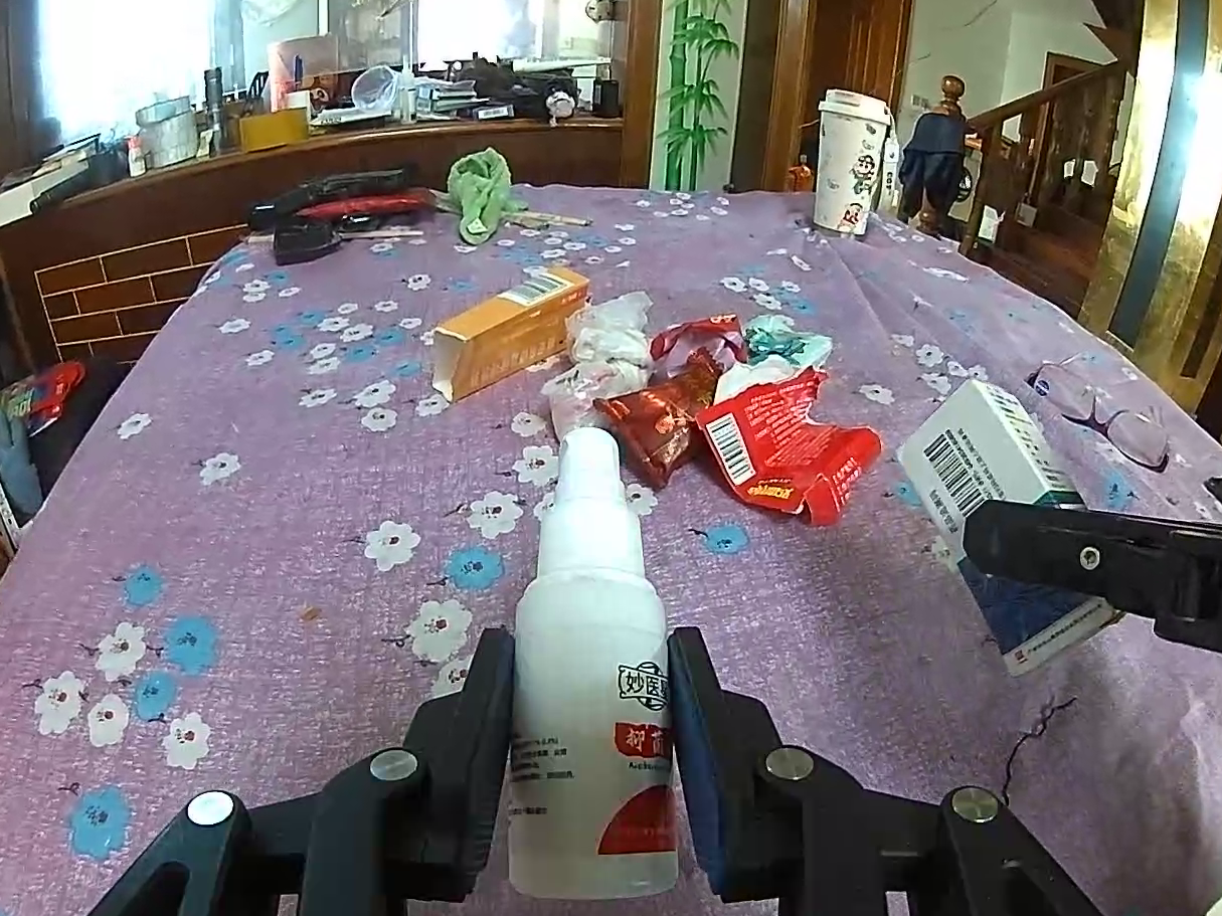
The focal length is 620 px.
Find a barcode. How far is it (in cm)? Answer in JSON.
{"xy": [726, 436], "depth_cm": 27.1}
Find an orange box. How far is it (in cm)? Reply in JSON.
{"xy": [520, 327], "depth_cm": 32.2}
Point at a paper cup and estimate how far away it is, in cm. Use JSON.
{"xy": [855, 123], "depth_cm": 58.2}
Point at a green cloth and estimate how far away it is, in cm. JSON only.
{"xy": [481, 177], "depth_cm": 60.5}
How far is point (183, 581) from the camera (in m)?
0.210
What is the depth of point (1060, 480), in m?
0.136
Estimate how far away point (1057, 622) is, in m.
0.120
